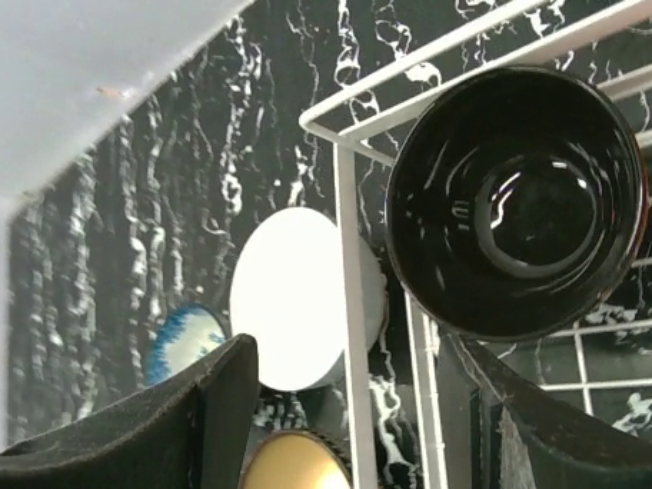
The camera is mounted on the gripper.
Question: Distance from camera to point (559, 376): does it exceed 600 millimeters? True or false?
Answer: false

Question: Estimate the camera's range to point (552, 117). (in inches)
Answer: 9 inches

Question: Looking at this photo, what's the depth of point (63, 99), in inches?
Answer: 28 inches

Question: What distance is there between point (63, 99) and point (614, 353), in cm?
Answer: 67 centimeters

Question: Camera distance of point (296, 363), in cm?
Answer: 35 centimeters

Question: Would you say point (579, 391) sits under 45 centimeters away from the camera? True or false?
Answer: true

